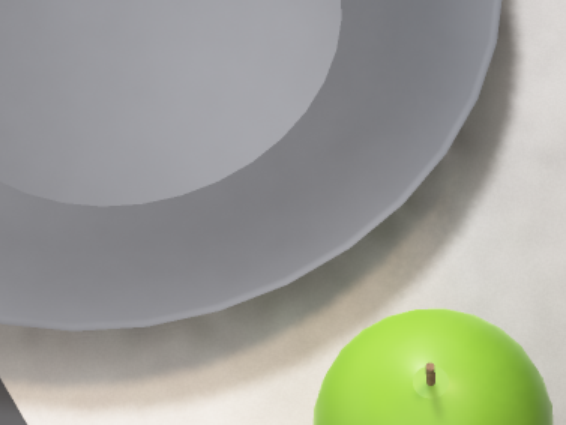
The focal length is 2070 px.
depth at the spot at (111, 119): 695 mm
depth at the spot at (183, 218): 670 mm
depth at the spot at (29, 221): 674 mm
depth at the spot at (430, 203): 674 mm
